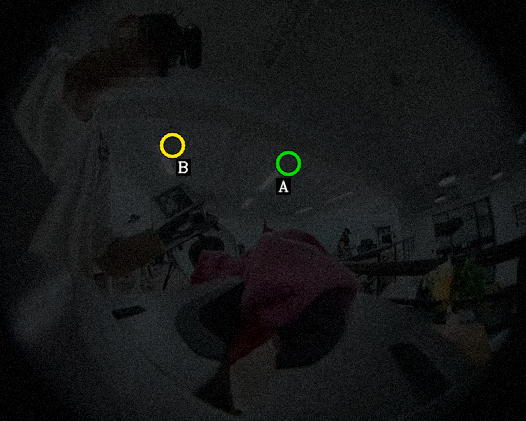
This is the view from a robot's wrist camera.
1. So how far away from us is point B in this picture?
approx. 2.38 metres
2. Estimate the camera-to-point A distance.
approx. 3.55 metres
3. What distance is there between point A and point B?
approx. 3.17 metres
